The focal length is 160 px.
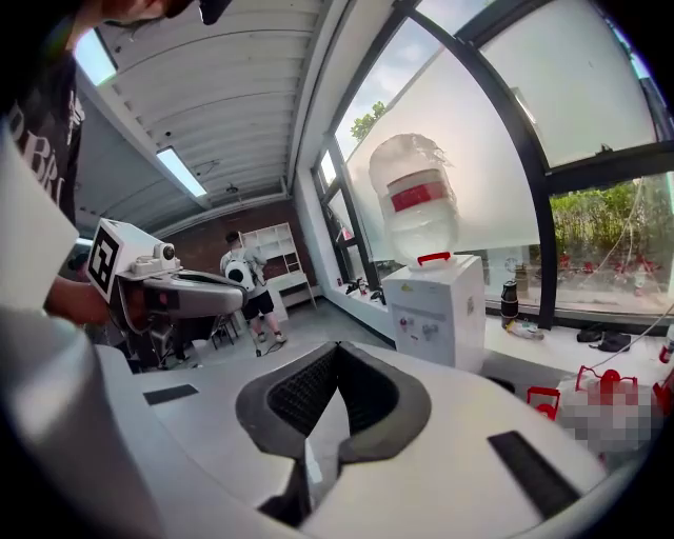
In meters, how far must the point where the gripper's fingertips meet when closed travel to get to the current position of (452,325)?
0.467

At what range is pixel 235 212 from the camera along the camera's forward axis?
309.0 cm

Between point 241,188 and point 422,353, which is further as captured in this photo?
point 241,188

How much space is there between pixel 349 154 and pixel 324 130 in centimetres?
60.3

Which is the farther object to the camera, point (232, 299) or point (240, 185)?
point (240, 185)

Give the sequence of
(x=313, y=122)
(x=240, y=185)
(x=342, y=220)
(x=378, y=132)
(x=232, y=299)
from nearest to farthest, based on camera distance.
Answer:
1. (x=232, y=299)
2. (x=378, y=132)
3. (x=313, y=122)
4. (x=342, y=220)
5. (x=240, y=185)

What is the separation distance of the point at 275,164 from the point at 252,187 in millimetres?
861

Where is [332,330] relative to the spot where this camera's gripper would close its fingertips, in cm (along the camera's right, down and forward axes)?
(-7.9, 82.6, 197.5)

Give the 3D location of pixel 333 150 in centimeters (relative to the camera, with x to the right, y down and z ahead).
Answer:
(-7.0, -152.8, 184.0)

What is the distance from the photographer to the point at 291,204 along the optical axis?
3.499m

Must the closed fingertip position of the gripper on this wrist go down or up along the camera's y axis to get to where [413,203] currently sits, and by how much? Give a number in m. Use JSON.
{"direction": "up", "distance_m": 0.248}

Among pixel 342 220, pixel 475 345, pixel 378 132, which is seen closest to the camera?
pixel 475 345

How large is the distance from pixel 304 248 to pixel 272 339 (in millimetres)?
2058

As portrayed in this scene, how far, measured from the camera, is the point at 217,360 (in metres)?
1.849

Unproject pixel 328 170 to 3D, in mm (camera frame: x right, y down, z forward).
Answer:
(-169, -1539, 2342)

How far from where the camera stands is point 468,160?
648 millimetres

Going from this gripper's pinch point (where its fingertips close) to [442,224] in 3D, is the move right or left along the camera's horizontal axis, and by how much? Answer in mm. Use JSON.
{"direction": "right", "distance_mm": 335}

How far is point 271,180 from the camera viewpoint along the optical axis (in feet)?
10.198

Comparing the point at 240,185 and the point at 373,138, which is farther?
the point at 240,185

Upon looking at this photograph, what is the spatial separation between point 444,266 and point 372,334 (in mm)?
1454

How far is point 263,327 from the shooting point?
2.724 metres

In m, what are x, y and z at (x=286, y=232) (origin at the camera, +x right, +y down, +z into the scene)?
(-1.135, -0.737, 3.381)

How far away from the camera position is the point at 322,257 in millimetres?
2835

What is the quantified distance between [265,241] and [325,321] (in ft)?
6.911

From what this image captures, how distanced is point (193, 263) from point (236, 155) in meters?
2.526

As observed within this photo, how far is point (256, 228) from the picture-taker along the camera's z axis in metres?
3.260

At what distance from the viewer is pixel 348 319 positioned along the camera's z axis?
2.267m
